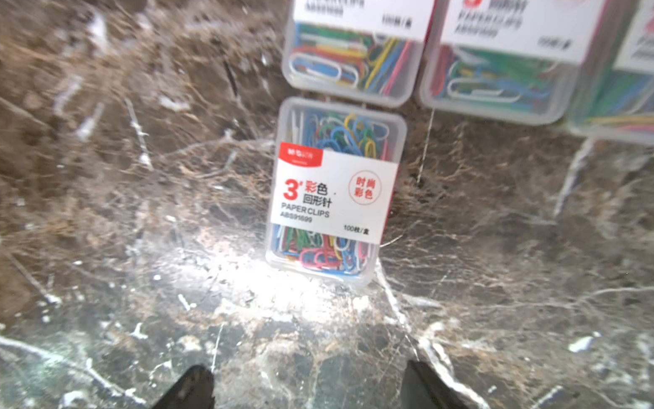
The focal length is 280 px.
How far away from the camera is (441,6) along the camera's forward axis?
4.04 inches

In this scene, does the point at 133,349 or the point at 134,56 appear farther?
the point at 133,349

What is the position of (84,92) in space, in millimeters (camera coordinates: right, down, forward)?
(-125, -53, 138)

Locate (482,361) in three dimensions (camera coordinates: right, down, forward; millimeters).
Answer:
(85, 81, 157)

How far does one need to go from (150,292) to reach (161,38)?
129mm

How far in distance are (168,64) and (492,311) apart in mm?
200

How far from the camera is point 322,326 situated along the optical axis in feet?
0.519

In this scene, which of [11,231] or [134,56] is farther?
[11,231]

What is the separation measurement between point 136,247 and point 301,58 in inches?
5.23

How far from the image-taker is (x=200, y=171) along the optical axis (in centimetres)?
14.4

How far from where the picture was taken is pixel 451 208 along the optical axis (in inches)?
5.56

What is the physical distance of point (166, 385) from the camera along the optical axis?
173 mm

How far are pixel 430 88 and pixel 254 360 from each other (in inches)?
6.44

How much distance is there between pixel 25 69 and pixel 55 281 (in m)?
0.114

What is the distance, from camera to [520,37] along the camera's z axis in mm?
103

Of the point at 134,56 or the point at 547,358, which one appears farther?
the point at 547,358

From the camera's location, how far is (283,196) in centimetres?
11.9

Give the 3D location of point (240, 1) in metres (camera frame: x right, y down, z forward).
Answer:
(-0.039, -0.084, 0.127)

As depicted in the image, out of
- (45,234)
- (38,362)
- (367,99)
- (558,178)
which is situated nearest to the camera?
(367,99)

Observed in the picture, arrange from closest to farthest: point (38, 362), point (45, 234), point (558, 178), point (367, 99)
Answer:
point (367, 99), point (558, 178), point (45, 234), point (38, 362)

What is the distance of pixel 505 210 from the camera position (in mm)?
140

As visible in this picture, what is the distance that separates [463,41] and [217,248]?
0.461 ft

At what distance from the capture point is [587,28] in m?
0.102
